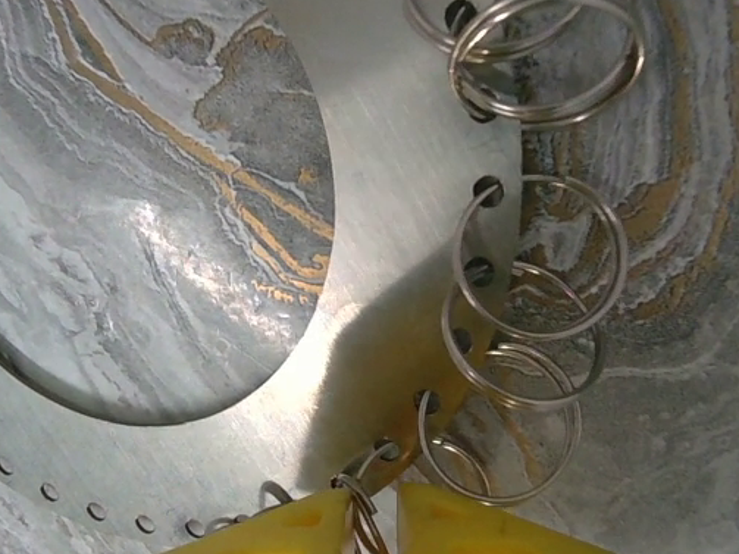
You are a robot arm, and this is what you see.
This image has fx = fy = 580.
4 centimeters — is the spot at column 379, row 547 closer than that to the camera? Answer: No
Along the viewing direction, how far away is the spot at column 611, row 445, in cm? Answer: 8.9 centimeters
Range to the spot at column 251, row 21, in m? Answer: 0.086 meters
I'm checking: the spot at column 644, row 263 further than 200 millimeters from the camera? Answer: No
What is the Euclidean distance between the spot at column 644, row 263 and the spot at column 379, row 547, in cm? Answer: 6.5 centimeters
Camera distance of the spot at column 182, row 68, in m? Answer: 0.091 meters
